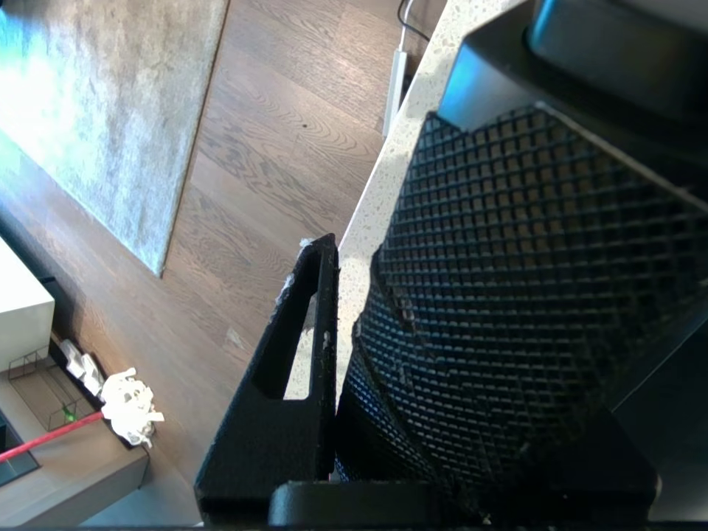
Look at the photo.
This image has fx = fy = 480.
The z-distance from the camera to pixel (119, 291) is 2.27 m.
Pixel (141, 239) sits 2.09 m from the camera.
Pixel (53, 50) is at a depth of 2.18 m.
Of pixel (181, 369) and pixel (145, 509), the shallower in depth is pixel (181, 369).
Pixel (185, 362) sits 2.10 m from the camera.
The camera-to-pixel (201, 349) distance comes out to 2.01 m.
